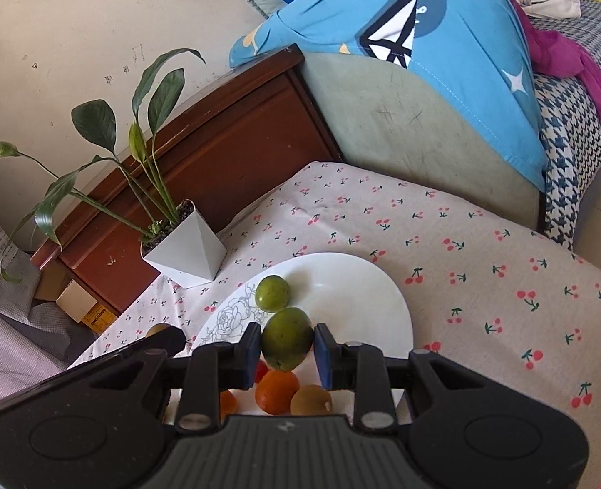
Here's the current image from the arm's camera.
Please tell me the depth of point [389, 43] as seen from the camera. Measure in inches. The camera is separated from point [389, 43] by 9.2 in.
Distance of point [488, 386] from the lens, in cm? In camera coordinates, point [488, 386] has a depth of 6.2 cm.
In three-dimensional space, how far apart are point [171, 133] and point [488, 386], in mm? A straight line from point [171, 133] to point [488, 386] would be 400 mm long.
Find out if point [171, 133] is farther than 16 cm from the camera Yes.
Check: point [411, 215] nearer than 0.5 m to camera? Yes.
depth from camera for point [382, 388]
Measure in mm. The camera sees point [382, 388] at a depth of 69 mm.
